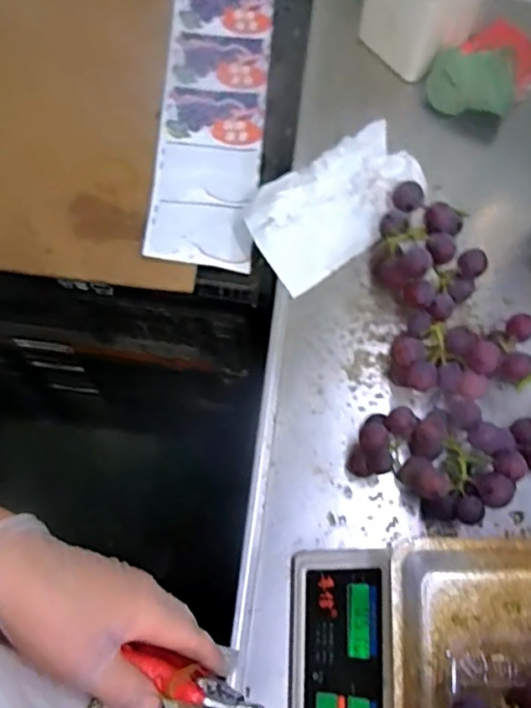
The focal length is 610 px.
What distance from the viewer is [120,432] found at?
1252mm

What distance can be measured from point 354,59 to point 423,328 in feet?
1.05

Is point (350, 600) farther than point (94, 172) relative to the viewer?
No

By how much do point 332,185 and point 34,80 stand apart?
1.175 feet

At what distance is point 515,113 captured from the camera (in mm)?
684

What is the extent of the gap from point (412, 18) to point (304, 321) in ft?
0.96

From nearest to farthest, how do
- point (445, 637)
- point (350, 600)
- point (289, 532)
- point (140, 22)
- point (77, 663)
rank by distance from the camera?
1. point (77, 663)
2. point (445, 637)
3. point (350, 600)
4. point (289, 532)
5. point (140, 22)

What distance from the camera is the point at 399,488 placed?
21.02 inches

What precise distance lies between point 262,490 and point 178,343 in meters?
0.35

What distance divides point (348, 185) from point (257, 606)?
1.334 feet

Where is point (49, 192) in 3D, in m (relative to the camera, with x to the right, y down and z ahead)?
(-0.221, -0.156, 0.702)

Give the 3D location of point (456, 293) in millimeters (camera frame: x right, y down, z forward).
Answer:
(181, -51, 585)

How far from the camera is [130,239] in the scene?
683 mm

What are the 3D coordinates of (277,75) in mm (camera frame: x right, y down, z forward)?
(18, -307, 784)

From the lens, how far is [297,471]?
0.54 metres

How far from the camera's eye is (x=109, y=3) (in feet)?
2.58

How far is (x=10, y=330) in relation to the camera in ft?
2.87

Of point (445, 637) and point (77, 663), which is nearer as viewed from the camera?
point (77, 663)

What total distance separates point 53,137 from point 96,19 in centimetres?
14.7

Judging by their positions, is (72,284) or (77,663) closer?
(77,663)

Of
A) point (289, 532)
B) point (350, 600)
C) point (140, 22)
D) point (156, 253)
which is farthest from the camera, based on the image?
point (140, 22)

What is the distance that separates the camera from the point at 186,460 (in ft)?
4.03

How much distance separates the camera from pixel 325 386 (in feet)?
1.88
